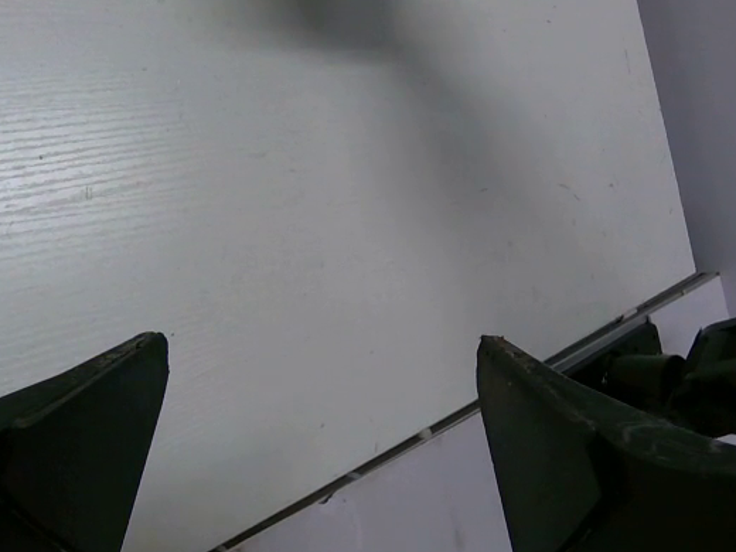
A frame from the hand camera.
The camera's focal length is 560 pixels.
What is the depth value of the point at x=445, y=111, in mm?
443 mm
does the point at x=565, y=85 sit closer to the lens than the point at x=149, y=545 does
(Y/N)
N
Say which is nearer to the lens: the point at x=675, y=320 or the point at x=372, y=269.
the point at x=372, y=269
distance from the point at x=372, y=269 to the point at x=565, y=85, in mm?
309 mm
Report the depth value at the point at x=432, y=487. In mm, please.
395 mm
What is the depth value of the point at x=145, y=53, in mm?
301 mm
How distant is the point at x=675, y=320 from the point at x=445, y=111, in mm?
387 mm
